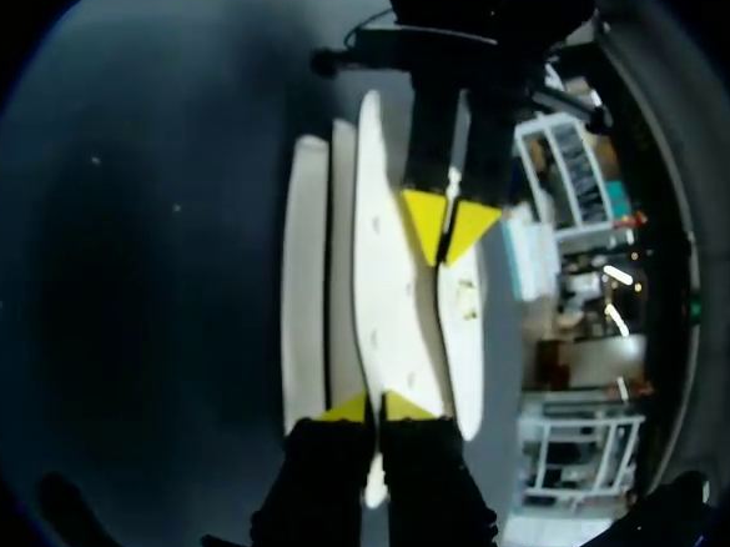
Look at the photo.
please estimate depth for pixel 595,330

Pixel 595,330 sits about 313.8 cm away.

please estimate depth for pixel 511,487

Pixel 511,487 sits about 40.3 cm away.

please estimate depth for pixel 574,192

Pixel 574,192 sits about 195.1 cm away.

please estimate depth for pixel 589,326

Pixel 589,326 sits about 323.7 cm away.

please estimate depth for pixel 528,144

Pixel 528,144 sits about 228.8 cm away.

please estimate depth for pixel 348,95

Pixel 348,95 sits about 20.1 cm away.

